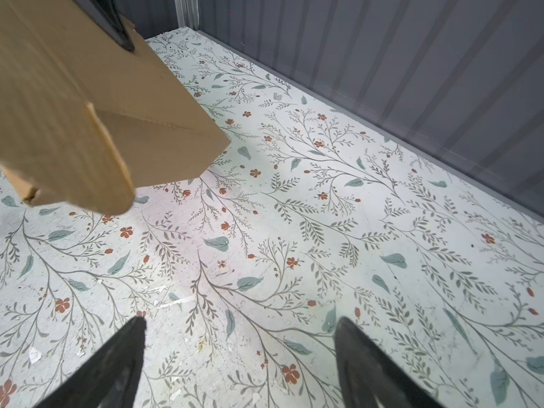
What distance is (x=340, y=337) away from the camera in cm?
10.0

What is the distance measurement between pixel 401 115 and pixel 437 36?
0.116 metres

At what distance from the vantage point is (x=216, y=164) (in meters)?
0.359

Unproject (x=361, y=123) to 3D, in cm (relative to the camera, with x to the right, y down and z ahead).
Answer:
(17.1, -14.9, 47.7)

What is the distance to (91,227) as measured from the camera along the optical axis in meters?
0.274

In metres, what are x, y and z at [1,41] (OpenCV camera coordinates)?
(-0.087, -0.049, 0.061)

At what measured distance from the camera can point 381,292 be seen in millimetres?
288

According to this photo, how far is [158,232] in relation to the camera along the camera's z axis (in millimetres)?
284

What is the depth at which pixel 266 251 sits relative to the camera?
293 millimetres

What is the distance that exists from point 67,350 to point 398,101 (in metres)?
0.583

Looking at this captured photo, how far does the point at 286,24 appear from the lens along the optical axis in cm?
49.9

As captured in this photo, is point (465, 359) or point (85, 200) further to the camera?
point (465, 359)

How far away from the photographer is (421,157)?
42.8cm

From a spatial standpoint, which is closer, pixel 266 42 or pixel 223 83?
pixel 223 83

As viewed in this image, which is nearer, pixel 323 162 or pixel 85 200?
pixel 85 200

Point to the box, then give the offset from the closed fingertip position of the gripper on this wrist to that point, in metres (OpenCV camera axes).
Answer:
(31,88), offset (-0.060, -0.082, -0.036)

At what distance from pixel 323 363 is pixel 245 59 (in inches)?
22.82

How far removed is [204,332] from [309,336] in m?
0.111
